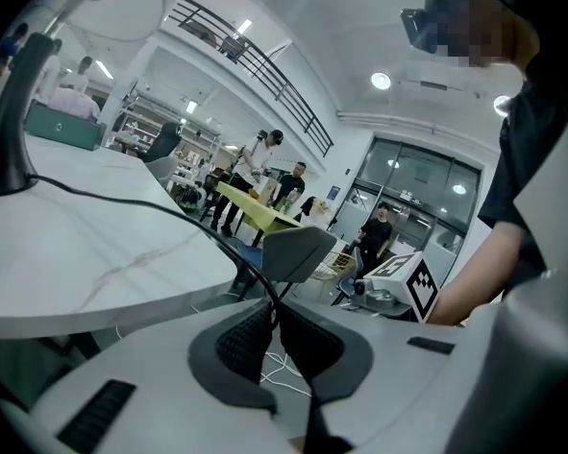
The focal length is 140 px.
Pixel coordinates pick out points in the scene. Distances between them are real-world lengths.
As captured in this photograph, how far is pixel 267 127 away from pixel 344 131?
9.992ft

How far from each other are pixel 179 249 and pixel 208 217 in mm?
2622

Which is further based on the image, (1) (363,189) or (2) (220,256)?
(1) (363,189)

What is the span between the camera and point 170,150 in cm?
109.0

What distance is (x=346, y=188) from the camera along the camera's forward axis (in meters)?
4.12

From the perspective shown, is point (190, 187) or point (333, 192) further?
point (333, 192)

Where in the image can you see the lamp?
[10, 109]

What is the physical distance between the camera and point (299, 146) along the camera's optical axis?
3.57 m

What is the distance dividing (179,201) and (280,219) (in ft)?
6.02

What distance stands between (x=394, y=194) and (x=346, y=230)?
5.562 ft

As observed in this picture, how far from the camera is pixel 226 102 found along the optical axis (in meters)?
2.47

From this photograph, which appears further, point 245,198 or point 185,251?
point 245,198

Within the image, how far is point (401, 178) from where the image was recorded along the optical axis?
3463 millimetres

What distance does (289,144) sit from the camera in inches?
135.72

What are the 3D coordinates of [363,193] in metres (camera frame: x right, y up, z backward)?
(2.370, 0.999, -4.005)

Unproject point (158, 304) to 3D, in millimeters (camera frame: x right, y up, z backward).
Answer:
(-102, -64, -86)

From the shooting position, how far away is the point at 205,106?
2.89 metres

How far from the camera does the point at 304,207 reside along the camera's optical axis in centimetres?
447.8
